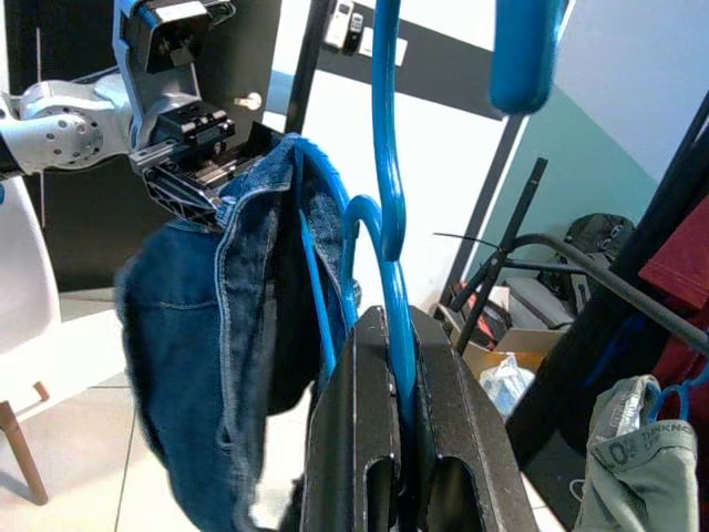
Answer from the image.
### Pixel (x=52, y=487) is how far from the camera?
Looks like 92.4cm.

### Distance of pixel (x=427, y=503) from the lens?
About 6.6cm.

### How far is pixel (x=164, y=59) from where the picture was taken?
It's 26.5cm away.

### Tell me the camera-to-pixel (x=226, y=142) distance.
29.9cm from the camera.

